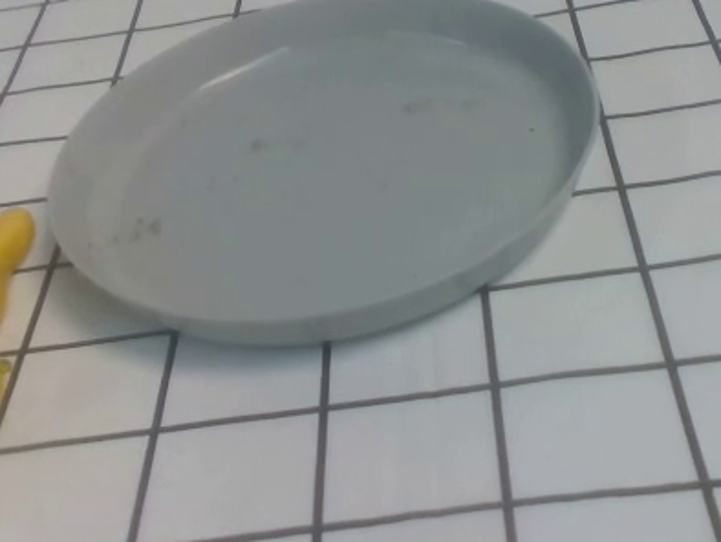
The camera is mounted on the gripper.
Can you tell how far the grey-blue plate at pixel 330,167 is from the camera? Use cm. Format: JSON
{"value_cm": 39.7}
What's nearer the camera in this picture, the surface at 650,140 or the surface at 354,365? Format: JSON
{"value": "surface at 354,365"}
what's the real distance the surface at 32,251 to the grey-blue plate at pixel 330,167
Use cm. Format: JSON
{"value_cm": 10.7}
